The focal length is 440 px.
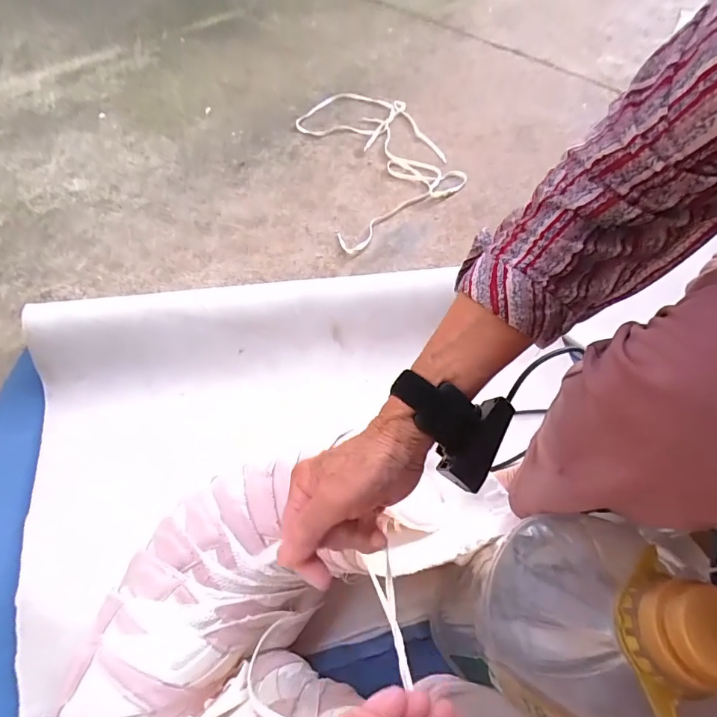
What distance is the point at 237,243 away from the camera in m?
0.889

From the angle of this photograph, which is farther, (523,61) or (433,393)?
(523,61)

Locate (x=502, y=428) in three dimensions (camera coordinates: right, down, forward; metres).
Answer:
(0.107, 0.052, 0.329)

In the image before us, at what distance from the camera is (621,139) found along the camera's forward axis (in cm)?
24.3

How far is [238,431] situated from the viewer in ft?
2.203

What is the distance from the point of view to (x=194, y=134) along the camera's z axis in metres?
1.123

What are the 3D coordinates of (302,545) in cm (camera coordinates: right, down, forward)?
(-3.6, 11.9, 28.3)

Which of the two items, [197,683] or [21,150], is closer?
[197,683]

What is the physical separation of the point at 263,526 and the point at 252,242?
2.052 ft

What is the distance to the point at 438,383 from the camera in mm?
290

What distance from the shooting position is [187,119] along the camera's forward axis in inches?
46.32

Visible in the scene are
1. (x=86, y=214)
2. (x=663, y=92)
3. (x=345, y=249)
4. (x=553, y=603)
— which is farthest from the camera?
(x=86, y=214)

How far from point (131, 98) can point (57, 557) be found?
4.223 ft

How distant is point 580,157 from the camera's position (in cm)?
26.5

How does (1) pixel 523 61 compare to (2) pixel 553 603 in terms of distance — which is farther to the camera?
(1) pixel 523 61

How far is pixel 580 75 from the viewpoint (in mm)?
1409

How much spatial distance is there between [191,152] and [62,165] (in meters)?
0.307

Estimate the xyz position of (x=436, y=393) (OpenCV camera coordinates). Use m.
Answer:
(0.051, 0.023, 0.289)

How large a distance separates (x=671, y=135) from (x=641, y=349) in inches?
4.34

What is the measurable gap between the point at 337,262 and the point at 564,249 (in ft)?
1.992

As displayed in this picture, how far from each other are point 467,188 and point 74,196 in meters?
0.868

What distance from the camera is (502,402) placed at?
1.093ft

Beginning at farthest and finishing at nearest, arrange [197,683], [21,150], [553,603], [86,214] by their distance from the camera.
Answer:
1. [21,150]
2. [86,214]
3. [197,683]
4. [553,603]
